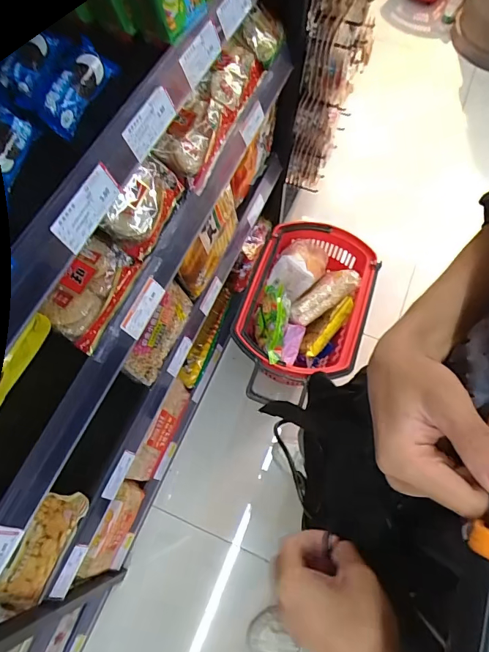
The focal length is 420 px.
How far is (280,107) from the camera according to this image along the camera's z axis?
0.963 metres

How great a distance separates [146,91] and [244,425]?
1.106m

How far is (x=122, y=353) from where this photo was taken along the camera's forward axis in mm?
635

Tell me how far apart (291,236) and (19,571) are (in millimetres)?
1009

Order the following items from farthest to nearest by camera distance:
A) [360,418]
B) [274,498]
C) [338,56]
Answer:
[274,498] → [338,56] → [360,418]

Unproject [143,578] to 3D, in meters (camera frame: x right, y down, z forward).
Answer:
(-0.307, 0.768, 1.267)

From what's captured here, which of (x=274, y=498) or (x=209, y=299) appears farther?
(x=274, y=498)

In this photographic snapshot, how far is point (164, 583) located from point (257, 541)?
32.4 cm

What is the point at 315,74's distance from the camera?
929 mm

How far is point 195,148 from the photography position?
71.8cm

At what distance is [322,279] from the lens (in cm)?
121.3

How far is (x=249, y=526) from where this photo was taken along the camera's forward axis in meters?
1.258

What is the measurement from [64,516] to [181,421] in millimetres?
467

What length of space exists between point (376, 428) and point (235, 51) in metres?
0.804

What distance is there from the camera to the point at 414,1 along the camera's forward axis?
2.107m

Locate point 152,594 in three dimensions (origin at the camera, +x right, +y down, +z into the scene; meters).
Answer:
(-0.281, 0.821, 1.273)

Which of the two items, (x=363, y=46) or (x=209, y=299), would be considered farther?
(x=363, y=46)

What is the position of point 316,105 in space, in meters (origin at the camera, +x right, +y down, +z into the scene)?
(0.188, -0.576, 1.086)

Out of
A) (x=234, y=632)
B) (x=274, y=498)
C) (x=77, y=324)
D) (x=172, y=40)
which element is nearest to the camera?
(x=172, y=40)

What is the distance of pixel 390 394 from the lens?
263 millimetres

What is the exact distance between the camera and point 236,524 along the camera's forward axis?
4.220 feet

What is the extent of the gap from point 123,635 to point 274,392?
2.789 ft

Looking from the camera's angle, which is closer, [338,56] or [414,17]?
[338,56]
